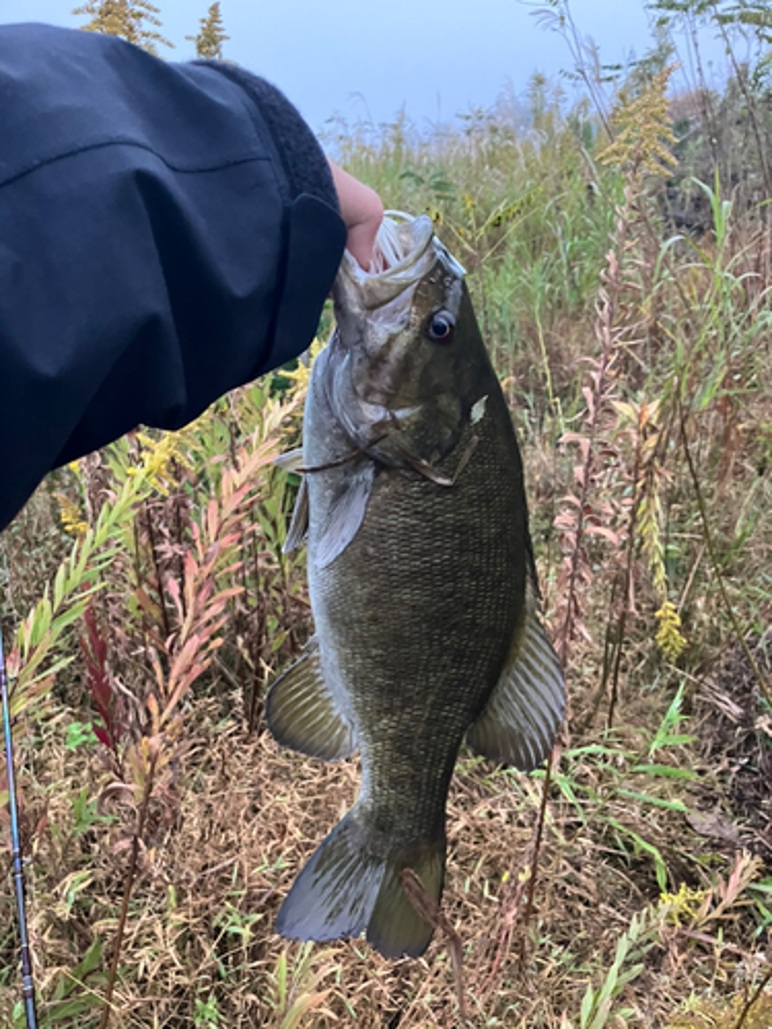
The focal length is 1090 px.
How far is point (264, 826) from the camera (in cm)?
85.9
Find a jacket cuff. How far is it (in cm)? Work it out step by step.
Position in the image: (287, 136)
Edges: (223, 62), (338, 213)
Size in the image = sqrt((338 - 223)**2 + (213 - 62)**2) = 190 px
True size ~ 10.1 cm
Depth = focal length * true size / size in the image = 1090 * 10.1 / 190 = 57.9 cm
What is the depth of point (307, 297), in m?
0.583
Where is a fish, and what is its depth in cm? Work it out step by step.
Position in the image: (408, 589)
Edges: (396, 953), (420, 219)
Size in the image = sqrt((420 - 396)**2 + (953 - 219)**2) = 734 px
True size ~ 43.5 cm
Depth = focal length * true size / size in the image = 1090 * 43.5 / 734 = 64.6 cm
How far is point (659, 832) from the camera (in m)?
0.895
